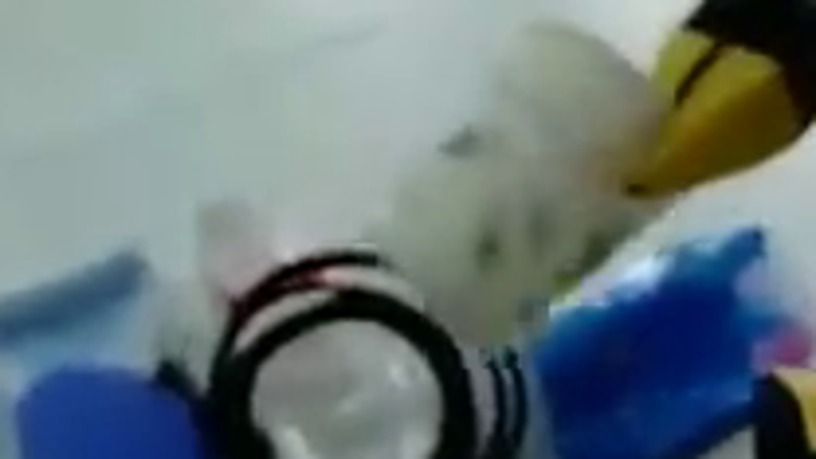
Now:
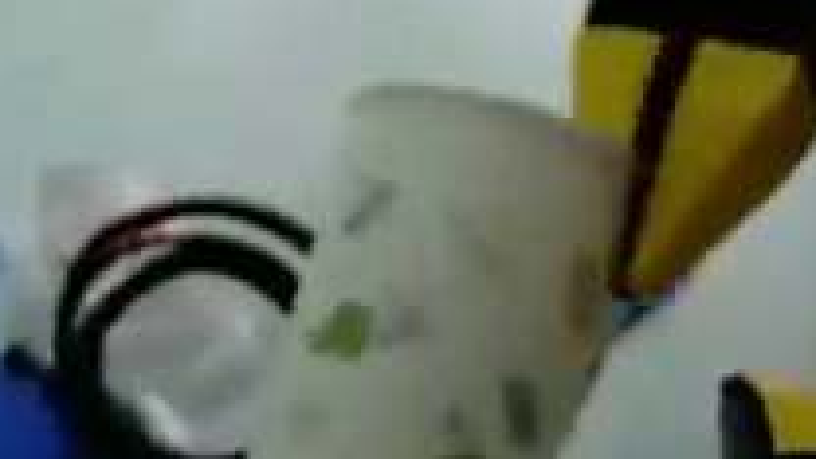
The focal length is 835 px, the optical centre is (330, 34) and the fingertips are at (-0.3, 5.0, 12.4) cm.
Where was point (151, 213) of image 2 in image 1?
[313, 261]
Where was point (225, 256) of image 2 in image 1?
[380, 309]
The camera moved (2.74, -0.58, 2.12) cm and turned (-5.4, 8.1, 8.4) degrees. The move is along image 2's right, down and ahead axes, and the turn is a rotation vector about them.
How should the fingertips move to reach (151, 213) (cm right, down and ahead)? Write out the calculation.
In image 1: (313, 261)
Lens distortion: too large to triangulate
Depth ≈ 26.8 cm
Right of the camera ≈ -5.9 cm
Down from the camera ≈ 6.0 cm
From the fingertips = (right, down, depth) - fingertips = (-5.9, 6.0, 26.8) - (-0.3, 5.0, 12.4) = (-5.6, 1.0, 14.4) cm
Between the fingers? no
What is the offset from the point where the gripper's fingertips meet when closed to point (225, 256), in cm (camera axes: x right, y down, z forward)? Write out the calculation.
In image 1: (380, 309)
Lens distortion: too large to triangulate
Depth ≈ 27.6 cm
Right of the camera ≈ -3.6 cm
Down from the camera ≈ 7.6 cm
From the fingertips = (right, down, depth) - fingertips = (-3.6, 7.6, 27.6) - (-0.3, 5.0, 12.4) = (-3.3, 2.6, 15.2) cm
Between the fingers? no
